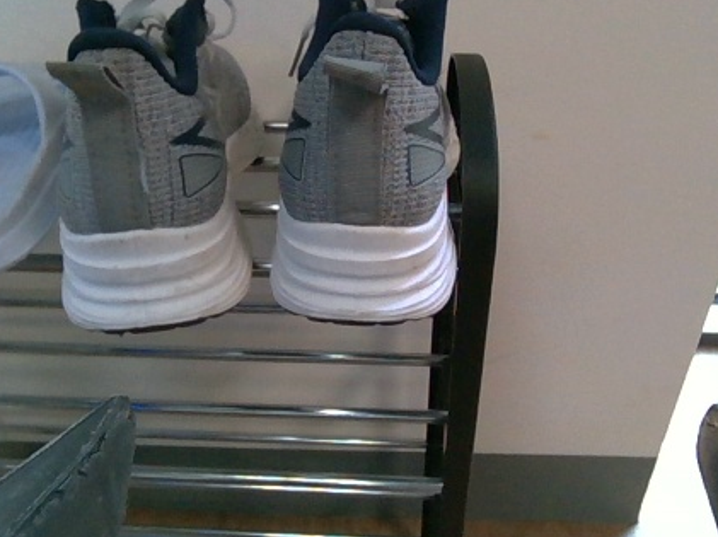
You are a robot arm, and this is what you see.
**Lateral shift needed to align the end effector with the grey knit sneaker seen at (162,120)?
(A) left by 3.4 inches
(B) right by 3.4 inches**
A

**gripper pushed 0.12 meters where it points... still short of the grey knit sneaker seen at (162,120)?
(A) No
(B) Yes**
B

